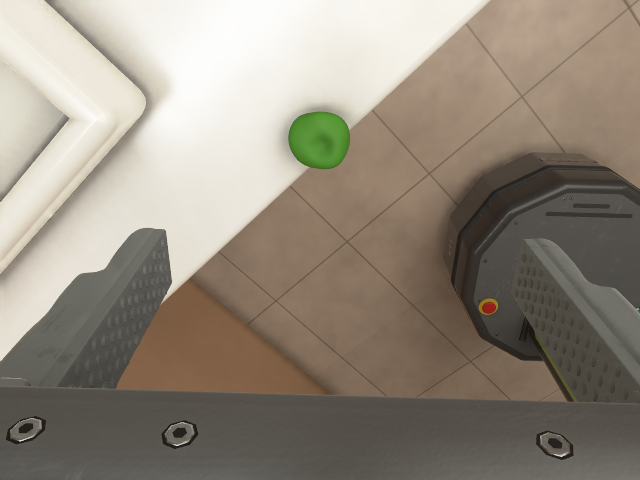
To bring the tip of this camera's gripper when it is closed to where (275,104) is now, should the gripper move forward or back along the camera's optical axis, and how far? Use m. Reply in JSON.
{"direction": "forward", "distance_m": 0.287}

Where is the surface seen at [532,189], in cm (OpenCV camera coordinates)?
(48.7, -11.6, 116.6)

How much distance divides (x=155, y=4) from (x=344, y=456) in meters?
0.437

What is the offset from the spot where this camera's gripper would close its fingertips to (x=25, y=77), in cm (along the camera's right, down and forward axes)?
(-21.6, -12.2, 19.7)

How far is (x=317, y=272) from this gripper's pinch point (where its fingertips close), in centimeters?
137.1

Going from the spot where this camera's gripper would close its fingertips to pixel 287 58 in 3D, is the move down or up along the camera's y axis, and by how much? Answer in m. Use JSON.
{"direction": "up", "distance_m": 0.162}

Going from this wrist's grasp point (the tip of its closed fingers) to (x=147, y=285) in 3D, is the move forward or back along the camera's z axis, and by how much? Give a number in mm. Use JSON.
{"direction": "back", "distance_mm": 22}

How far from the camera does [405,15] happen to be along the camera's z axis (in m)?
0.418

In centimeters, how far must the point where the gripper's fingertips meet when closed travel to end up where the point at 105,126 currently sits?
28.3

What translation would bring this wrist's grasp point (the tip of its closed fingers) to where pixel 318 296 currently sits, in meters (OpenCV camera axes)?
(-0.012, 0.168, 1.405)

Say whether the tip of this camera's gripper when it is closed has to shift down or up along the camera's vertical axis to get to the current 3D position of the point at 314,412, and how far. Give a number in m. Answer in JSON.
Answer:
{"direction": "down", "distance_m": 0.018}

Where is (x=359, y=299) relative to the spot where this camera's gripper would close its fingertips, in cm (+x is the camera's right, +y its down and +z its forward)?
(11.5, 17.7, 140.8)

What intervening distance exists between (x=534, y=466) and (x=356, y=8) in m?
0.413

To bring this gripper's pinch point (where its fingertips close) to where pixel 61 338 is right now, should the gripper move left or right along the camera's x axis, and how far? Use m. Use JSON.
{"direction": "left", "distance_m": 0.061}

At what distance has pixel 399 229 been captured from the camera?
4.806 feet

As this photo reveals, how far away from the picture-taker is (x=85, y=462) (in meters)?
0.064

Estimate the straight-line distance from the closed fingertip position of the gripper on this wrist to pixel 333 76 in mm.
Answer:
313

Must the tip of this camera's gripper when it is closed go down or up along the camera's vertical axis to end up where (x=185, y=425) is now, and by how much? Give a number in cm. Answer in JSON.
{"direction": "down", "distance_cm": 1.9}

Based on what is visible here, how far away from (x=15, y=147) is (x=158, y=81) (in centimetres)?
14.1

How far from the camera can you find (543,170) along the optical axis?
3.965ft
